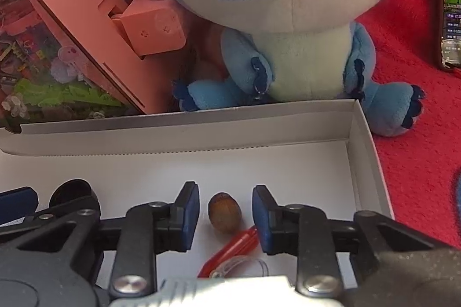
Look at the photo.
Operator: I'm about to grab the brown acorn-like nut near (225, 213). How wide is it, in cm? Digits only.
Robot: 1.7
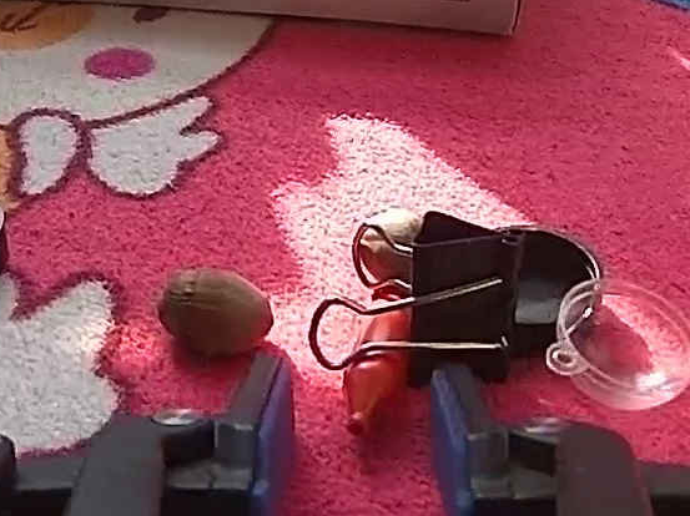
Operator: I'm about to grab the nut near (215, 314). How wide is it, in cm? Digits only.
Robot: 2.3
